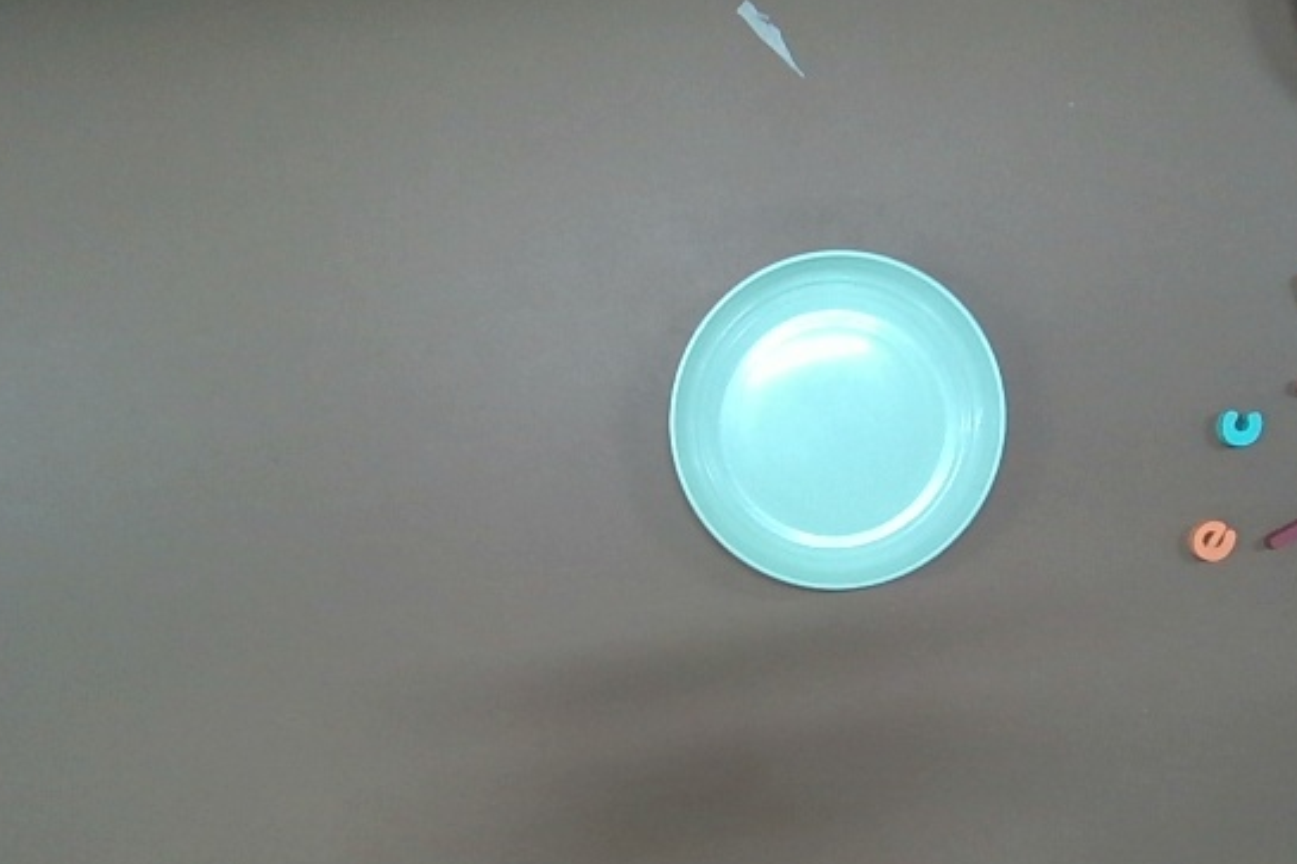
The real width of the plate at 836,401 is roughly 196 millimeters.
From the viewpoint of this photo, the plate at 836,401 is 560 millimeters away.
